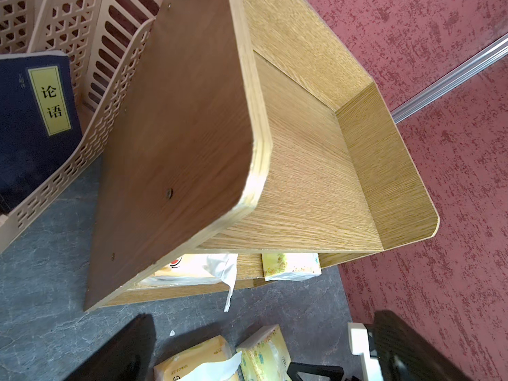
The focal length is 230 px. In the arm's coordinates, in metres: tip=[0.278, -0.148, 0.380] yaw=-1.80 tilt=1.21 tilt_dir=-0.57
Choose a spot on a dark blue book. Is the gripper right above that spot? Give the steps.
Dark blue book: at (8, 115)
Where the gripper would land: (90, 352)
Offset right in the image ≈ -0.183 m
Offset up in the image ≈ 0.214 m
Image right, in the arm's axes = (cos(yaw), sin(yaw)) = (cos(-1.80), sin(-1.80)) = (-0.227, -0.974)
Image up, in the arm's axes = (-sin(yaw), cos(yaw)) = (0.974, -0.227)
Move = offset right · image right + offset up · image up = -0.183 · (-0.227, -0.974) + 0.214 · (0.974, -0.227) = (0.250, 0.130) m
Target = tip + move = (0.278, -0.148) + (0.250, 0.130) = (0.528, -0.018) m
Length of the move = √(0.250² + 0.130²) = 0.282 m
Lined up (within 0.02 m)? 0.282 ≥ 0.02, so no
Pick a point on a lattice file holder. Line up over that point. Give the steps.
Lattice file holder: at (94, 24)
Where the gripper would land: (90, 352)
Offset right in the image ≈ -0.160 m
Offset up in the image ≈ 0.363 m
Image right, in the arm's axes = (cos(yaw), sin(yaw)) = (cos(-1.80), sin(-1.80)) = (-0.227, -0.974)
Image up, in the arm's axes = (-sin(yaw), cos(yaw)) = (0.974, -0.227)
Move = offset right · image right + offset up · image up = -0.160 · (-0.227, -0.974) + 0.363 · (0.974, -0.227) = (0.390, 0.073) m
Target = tip + move = (0.278, -0.148) + (0.390, 0.073) = (0.668, -0.075) m
Length of the move = √(0.390² + 0.073²) = 0.397 m
Already lined up (within 0.02 m)? 0.397 ≥ 0.02, so no
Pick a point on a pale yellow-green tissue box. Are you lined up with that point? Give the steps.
Pale yellow-green tissue box: at (283, 266)
Where the gripper would land: (90, 352)
Offset right in the image ≈ 0.170 m
Offset up in the image ≈ 0.096 m
Image right, in the arm's axes = (cos(yaw), sin(yaw)) = (cos(-1.80), sin(-1.80)) = (-0.227, -0.974)
Image up, in the arm's axes = (-sin(yaw), cos(yaw)) = (0.974, -0.227)
Move = offset right · image right + offset up · image up = 0.170 · (-0.227, -0.974) + 0.096 · (0.974, -0.227) = (0.055, -0.187) m
Target = tip + move = (0.278, -0.148) + (0.055, -0.187) = (0.333, -0.335) m
Length of the move = √(0.055² + (-0.187)²) = 0.195 m
Lined up (within 0.02 m)? 0.195 ≥ 0.02, so no
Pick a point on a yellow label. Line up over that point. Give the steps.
Yellow label: at (44, 76)
Where the gripper would land: (90, 352)
Offset right in the image ≈ -0.170 m
Offset up in the image ≈ 0.259 m
Image right, in the arm's axes = (cos(yaw), sin(yaw)) = (cos(-1.80), sin(-1.80)) = (-0.227, -0.974)
Image up, in the arm's axes = (-sin(yaw), cos(yaw)) = (0.974, -0.227)
Move = offset right · image right + offset up · image up = -0.170 · (-0.227, -0.974) + 0.259 · (0.974, -0.227) = (0.291, 0.107) m
Target = tip + move = (0.278, -0.148) + (0.291, 0.107) = (0.569, -0.041) m
Length of the move = √(0.291² + 0.107²) = 0.310 m
Already lined up (within 0.02 m)? 0.310 ≥ 0.02, so no
